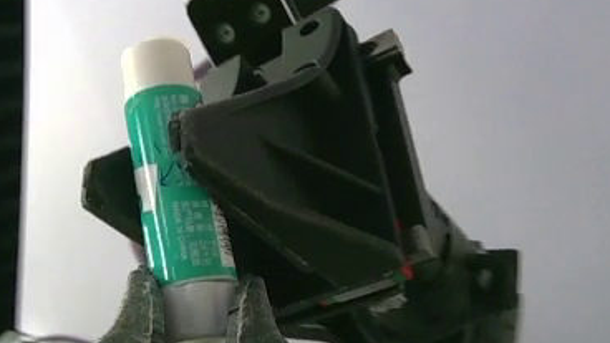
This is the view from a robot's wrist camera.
Along the gripper's pointing direction, how far is the fingertip plane from the green glue stick? In centimeters, please. Number only. 0.6
Along the gripper's pointing direction, how far is the fingertip plane from the small white cap at <154, 63>? In centimeters, please. Number only. 4.6
Is the gripper's aim off the small white cap at <154, 63> by no more than 2 cm? Write 1 for yes and 0 for no. 0
distance left right from fingers to the green glue stick? In centimeters, please. Number only. Positive means right. -0.6
